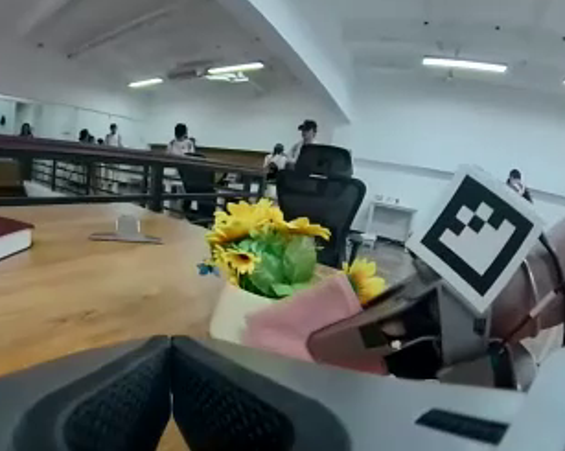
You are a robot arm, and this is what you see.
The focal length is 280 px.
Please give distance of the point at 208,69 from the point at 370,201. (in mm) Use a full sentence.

Taking depth into account, the point at 208,69 and the point at 370,201 are 3969 millimetres apart.

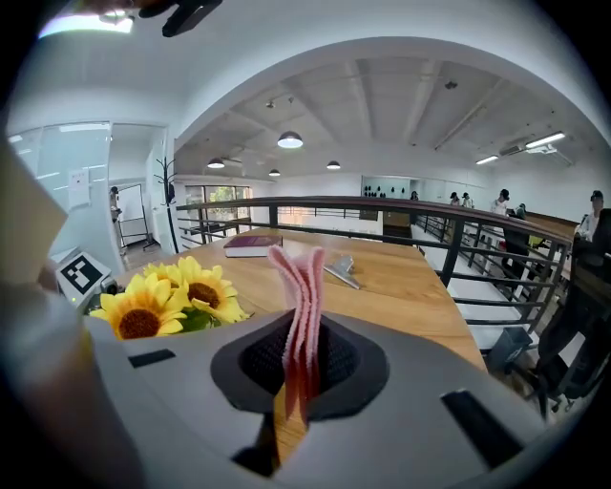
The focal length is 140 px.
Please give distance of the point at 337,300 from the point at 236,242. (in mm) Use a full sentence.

Taking depth into account, the point at 337,300 and the point at 236,242 are 450 millimetres apart.

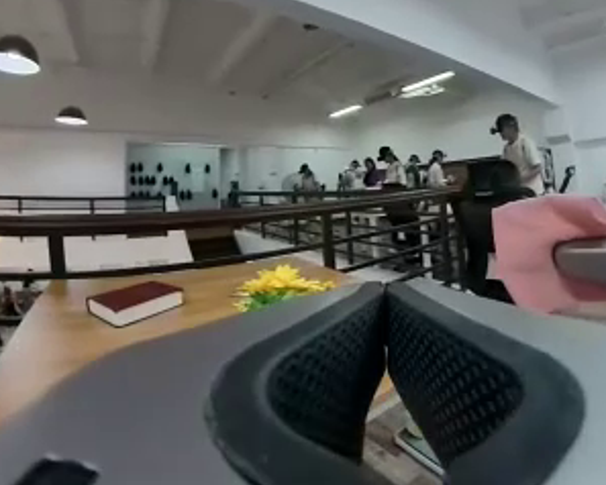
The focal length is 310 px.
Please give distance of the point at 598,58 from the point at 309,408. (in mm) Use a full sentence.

Taking depth into account, the point at 598,58 and the point at 309,408 are 5827 millimetres apart.

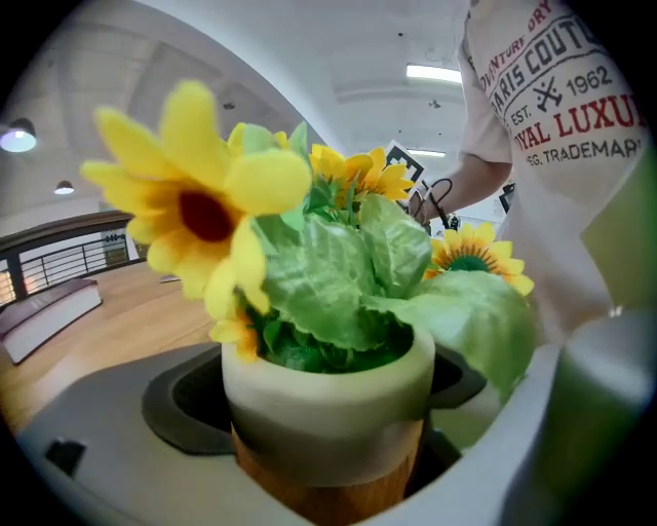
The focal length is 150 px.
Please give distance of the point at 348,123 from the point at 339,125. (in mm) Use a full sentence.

Taking depth into account, the point at 348,123 and the point at 339,125 are 807 millimetres apart.

